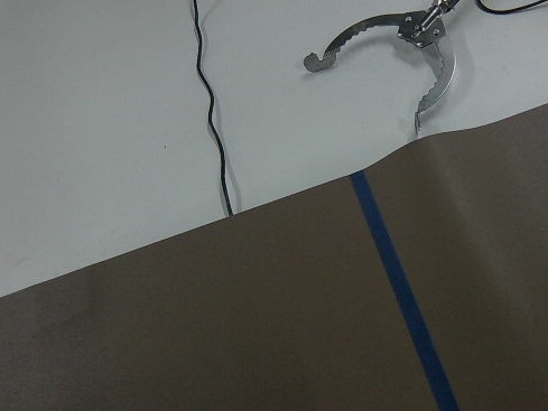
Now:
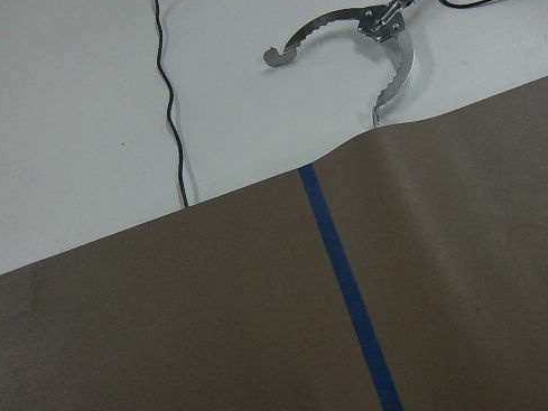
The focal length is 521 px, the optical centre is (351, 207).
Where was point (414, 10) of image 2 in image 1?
[453, 16]
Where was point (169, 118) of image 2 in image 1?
[211, 121]
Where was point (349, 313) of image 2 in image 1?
[405, 320]
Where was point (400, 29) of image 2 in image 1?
[440, 35]
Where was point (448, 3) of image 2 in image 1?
[487, 9]
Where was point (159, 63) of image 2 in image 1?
[199, 67]
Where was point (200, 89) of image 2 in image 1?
[240, 93]
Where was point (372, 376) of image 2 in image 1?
[431, 385]
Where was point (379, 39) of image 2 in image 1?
[419, 45]
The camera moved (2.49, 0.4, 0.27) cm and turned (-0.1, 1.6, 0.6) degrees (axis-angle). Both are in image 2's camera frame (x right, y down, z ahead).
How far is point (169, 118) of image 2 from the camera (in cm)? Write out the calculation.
Same point in image 1: (211, 121)
Lens distortion: small
Corrected for the turn = (211, 121) rotated by (0.1, -1.6, -0.6) degrees = (194, 121)
Shift in x = 194 - 169 = 25 px
Pixels from centre = 194 - 351 = -157 px
Depth = (focal length · move right - pixels from centre · move ahead) / shift = (521 · 2.49 - (-157) · 0.27) / 25 = (1297.29 - (-42.39)) / 25 = 1339.68 / 25 = 53.6 cm
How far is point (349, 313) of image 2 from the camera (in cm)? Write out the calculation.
Same point in image 1: (405, 320)
Lens distortion: small
Corrected for the turn = (405, 320) rotated by (0.1, -1.6, -0.6) degrees = (391, 318)
Shift in x = 391 - 349 = 42 px
Pixels from centre = 391 - 351 = 40 px
Depth = (focal length · move right - pixels from centre · move ahead) / shift = (521 · 2.49 - 40 · 0.27) / 42 = (1297.29 - 10.8) / 42 = 1286.49 / 42 = 30.6 cm
